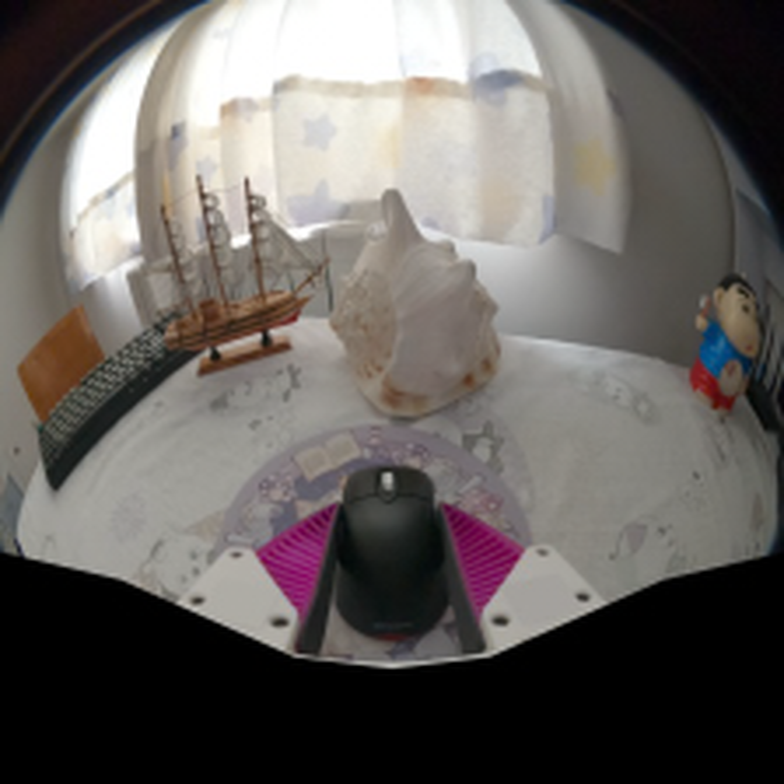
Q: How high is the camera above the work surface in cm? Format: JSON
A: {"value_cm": 20}
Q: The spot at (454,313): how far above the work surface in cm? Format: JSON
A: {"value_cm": 9}
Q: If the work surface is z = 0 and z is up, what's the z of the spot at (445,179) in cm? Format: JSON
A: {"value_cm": 20}
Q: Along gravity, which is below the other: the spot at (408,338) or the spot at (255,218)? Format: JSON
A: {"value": "spot at (408,338)"}
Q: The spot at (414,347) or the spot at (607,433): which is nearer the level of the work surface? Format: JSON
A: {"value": "spot at (607,433)"}
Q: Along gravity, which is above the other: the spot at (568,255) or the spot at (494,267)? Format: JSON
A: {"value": "spot at (568,255)"}
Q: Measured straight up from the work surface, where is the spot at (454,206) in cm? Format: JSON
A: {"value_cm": 15}
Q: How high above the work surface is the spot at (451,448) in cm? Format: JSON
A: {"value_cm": 0}
